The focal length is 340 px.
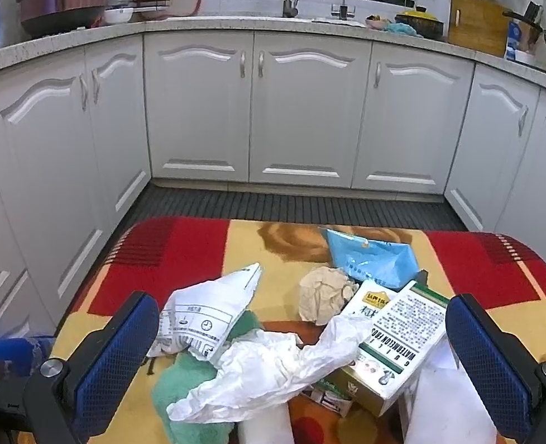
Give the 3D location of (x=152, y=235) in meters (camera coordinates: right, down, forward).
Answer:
(-0.154, 0.018, 0.420)

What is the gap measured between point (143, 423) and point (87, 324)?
12.3cm

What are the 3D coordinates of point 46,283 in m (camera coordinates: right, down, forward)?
(-0.594, 0.167, 0.750)

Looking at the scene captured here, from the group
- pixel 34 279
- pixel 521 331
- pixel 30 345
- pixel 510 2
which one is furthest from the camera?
pixel 510 2

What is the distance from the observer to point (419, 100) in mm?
1276

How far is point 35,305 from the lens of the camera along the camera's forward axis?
0.694 metres

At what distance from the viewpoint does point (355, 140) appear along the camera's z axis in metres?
1.398

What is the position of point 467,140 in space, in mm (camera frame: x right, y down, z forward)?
(830, -346, 1277)

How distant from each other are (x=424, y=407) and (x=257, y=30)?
51.13 inches

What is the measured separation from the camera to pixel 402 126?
1.348 m

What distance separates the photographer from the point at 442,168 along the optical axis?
144.4cm

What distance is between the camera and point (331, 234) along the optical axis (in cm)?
32.2

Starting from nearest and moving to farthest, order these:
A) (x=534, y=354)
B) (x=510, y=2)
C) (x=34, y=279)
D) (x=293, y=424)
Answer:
(x=293, y=424) → (x=534, y=354) → (x=34, y=279) → (x=510, y=2)

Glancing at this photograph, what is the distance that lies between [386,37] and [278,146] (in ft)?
2.083

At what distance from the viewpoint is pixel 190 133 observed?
4.612 ft

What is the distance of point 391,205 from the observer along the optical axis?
151.2 cm

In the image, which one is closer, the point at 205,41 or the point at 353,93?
the point at 205,41

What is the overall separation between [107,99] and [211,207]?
2.066ft

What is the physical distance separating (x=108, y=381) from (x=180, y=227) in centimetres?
36.6

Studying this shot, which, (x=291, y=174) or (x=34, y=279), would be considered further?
(x=291, y=174)

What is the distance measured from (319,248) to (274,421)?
248 millimetres

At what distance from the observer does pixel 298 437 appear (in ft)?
0.719
